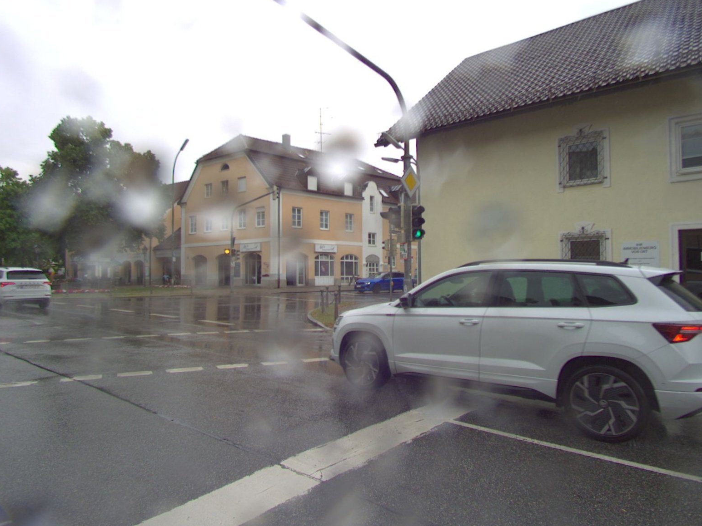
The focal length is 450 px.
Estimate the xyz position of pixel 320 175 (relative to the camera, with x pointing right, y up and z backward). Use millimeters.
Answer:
(-2882, 7883, -42056)

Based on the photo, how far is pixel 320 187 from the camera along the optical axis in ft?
133

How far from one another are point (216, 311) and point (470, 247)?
98.5 ft

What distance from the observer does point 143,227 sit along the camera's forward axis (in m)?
35.7

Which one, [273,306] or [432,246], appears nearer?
[432,246]

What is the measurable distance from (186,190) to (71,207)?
18.9 metres

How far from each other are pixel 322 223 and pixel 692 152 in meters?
30.0

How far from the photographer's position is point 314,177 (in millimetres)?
39060

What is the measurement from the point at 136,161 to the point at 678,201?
34794 mm

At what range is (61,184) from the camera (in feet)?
107

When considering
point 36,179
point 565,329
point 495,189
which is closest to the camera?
point 565,329

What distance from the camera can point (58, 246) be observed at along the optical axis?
32.9 metres

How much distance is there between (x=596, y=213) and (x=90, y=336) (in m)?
13.3

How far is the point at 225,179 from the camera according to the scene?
39.5m

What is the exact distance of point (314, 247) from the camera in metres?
38.6

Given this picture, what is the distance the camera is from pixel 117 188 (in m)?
33.4

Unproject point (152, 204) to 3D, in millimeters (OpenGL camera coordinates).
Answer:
(-15721, 4551, -34999)

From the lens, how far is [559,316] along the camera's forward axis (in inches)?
171

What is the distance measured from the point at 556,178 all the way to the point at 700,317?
10.7 metres

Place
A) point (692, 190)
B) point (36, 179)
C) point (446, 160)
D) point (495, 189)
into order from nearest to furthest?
point (692, 190)
point (495, 189)
point (446, 160)
point (36, 179)

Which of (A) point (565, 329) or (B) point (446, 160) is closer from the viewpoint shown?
(A) point (565, 329)

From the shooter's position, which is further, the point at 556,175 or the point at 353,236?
the point at 353,236

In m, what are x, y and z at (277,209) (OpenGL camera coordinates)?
(-5.90, 4.20, -36.12)
